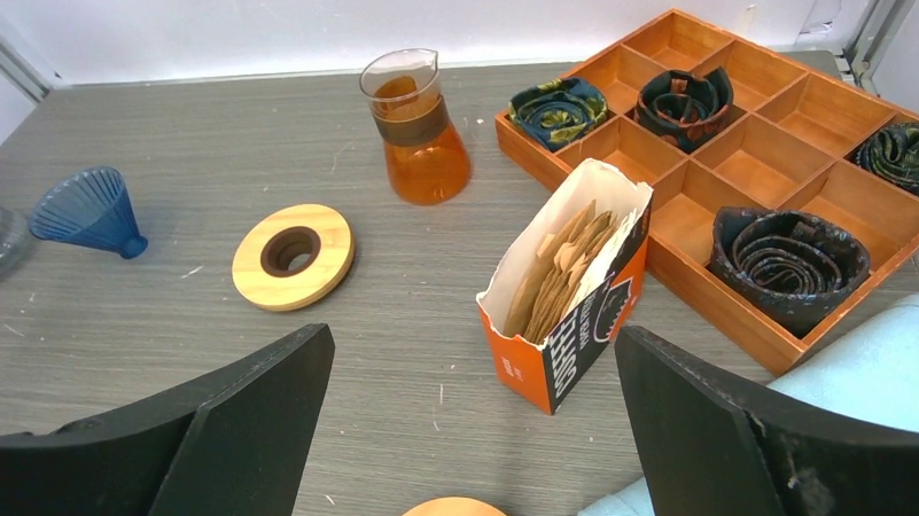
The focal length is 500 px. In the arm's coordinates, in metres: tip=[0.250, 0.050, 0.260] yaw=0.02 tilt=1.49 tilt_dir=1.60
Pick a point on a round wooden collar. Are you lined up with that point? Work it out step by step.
Round wooden collar: pixel (305, 229)
Spot straight below the gripper: (531, 500)
Gap right in the image ≈ -0.205 m
Gap up in the image ≈ 0.250 m
Image right, in the arm's axes = (cos(yaw), sin(yaw)) = (cos(0.02), sin(0.02)) = (1.000, 0.020)
Image up, in the arm's axes = (-sin(yaw), cos(yaw)) = (-0.020, 1.000)
Move = gap right * image right + gap up * image up = -0.205 * (1.000, 0.020) + 0.250 * (-0.020, 1.000) = (-0.210, 0.246) m
Goal = tip + move = (0.250, 0.050) + (-0.210, 0.246) = (0.040, 0.296) m
Length of the move = sqrt((-0.210)^2 + 0.246^2) = 0.323 m
Lined up (within 0.02 m)? 0.323 >= 0.02, so no
